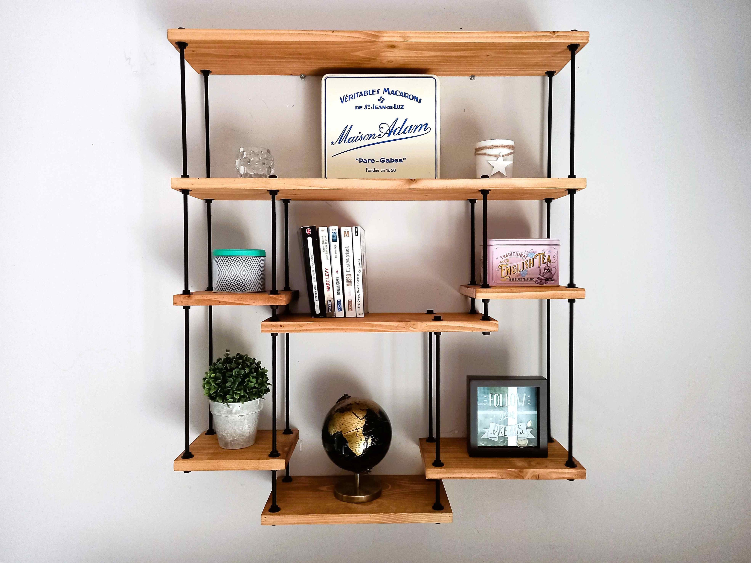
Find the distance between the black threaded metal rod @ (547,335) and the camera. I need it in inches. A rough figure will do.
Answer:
That's 49 in.
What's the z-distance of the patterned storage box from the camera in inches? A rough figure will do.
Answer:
44 in, roughly.
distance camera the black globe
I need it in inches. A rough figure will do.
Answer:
It's 44 in away.
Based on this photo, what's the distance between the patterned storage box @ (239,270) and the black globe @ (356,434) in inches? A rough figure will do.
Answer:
The distance is about 15 in.
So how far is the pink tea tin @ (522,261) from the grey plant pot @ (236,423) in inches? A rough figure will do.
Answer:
Looks like 25 in.
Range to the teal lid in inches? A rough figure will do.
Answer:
The teal lid sits about 44 in away.
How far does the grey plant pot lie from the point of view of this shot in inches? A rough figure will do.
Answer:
I'd say 44 in.
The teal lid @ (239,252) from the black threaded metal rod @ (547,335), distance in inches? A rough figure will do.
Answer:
About 26 in apart.
